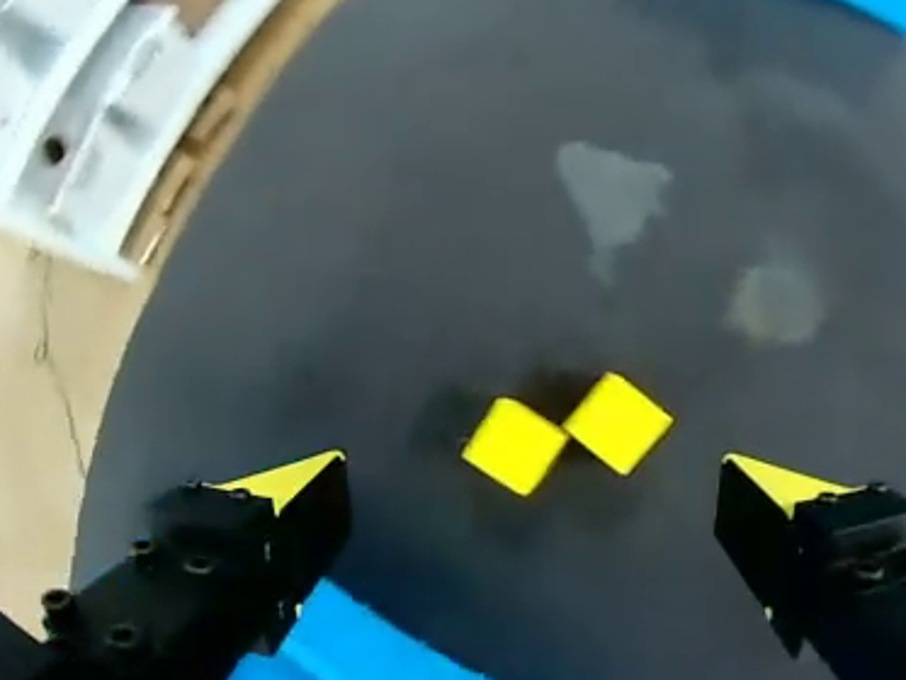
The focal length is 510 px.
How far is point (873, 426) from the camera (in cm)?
20.7
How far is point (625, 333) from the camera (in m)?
0.24
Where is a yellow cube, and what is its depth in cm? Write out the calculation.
Pixel: (618, 421)
Endpoints: (593, 453), (642, 393)
Apparent size = √((642 − 593)² + (453 − 393)²) = 77 px
Physical size ≈ 3.2 cm
Distance from the camera = focal length × physical size / apparent size = 510 × 3.2 / 77 = 21.2 cm
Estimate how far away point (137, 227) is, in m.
1.15
